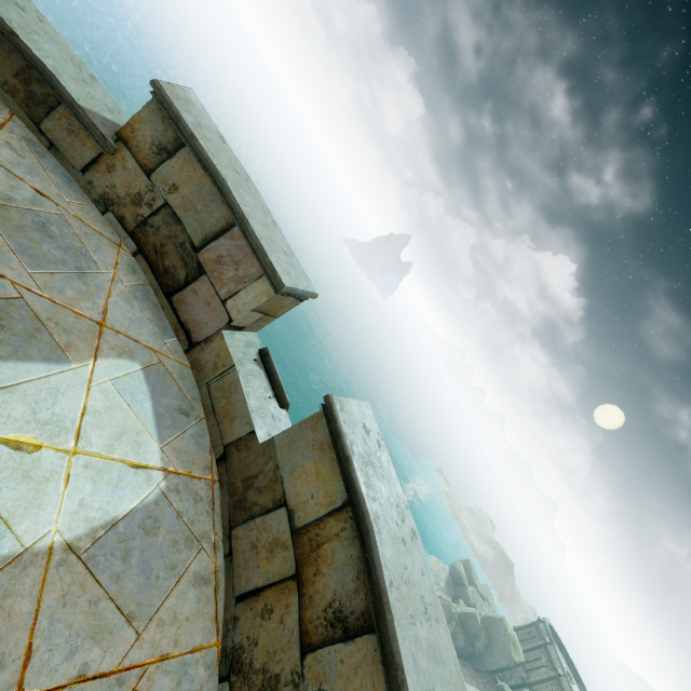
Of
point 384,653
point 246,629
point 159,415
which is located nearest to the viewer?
point 384,653

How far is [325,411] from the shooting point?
3.09m

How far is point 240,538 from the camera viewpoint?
296 centimetres

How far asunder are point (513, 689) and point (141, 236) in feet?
208

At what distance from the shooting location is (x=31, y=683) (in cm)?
167

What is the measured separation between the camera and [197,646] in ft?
7.92

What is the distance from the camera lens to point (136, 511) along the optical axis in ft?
8.30

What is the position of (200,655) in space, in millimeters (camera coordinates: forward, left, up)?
(2398, 1008, -2155)

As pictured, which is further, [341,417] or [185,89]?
[185,89]

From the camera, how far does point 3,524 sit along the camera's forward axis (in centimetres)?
188

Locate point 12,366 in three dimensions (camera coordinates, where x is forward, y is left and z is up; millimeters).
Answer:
(2312, 2229, -141)

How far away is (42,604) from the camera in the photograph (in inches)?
72.9

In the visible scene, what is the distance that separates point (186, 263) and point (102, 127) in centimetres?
157

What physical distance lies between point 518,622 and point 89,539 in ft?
354

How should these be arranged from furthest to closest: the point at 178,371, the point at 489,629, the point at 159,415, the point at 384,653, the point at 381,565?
the point at 489,629
the point at 178,371
the point at 159,415
the point at 381,565
the point at 384,653

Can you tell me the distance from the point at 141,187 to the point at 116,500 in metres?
3.15

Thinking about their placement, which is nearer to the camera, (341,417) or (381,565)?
(381,565)

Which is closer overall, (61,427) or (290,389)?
(61,427)

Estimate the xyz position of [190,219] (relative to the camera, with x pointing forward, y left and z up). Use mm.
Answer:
(3781, 1696, 1377)

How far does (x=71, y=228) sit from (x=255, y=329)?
2031 mm

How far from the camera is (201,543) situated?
9.36 ft

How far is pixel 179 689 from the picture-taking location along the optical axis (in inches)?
86.3

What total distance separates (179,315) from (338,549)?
2.93 metres
